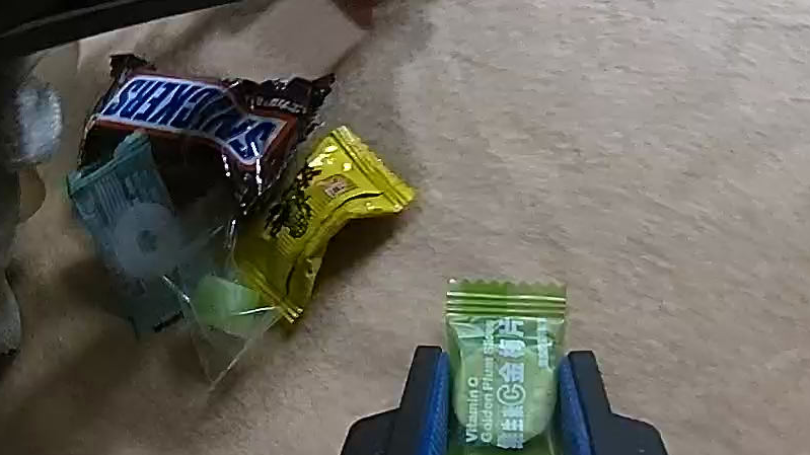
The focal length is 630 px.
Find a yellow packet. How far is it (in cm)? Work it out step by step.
Pixel: (341, 185)
Endpoints: (254, 287), (378, 158)
Span in pixels = √((378 − 254)² + (287 − 158)²) = 179 px
True span ≈ 4.1 cm
Depth = focal length × true span / span in pixels = 630 × 4.1 / 179 = 14.4 cm
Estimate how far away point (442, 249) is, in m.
0.140
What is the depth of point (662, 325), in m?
0.130
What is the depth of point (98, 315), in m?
0.136
